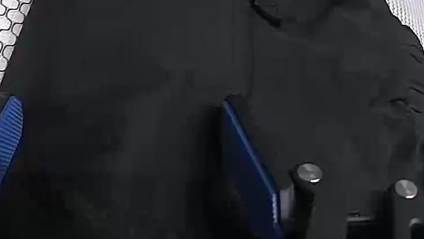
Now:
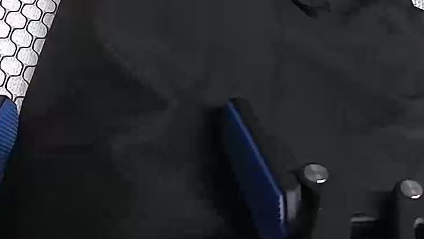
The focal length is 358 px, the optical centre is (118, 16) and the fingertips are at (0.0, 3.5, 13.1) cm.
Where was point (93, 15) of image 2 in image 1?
[56, 41]
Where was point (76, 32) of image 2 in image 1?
[38, 62]
